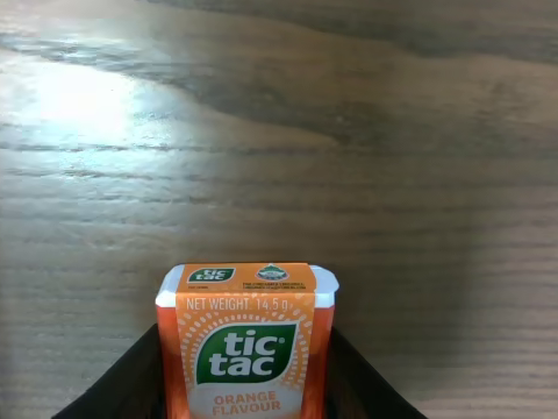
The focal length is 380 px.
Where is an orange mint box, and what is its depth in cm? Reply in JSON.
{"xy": [243, 312], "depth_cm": 7.2}
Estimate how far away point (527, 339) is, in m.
0.104
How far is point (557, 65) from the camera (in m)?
0.084
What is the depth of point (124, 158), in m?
0.084
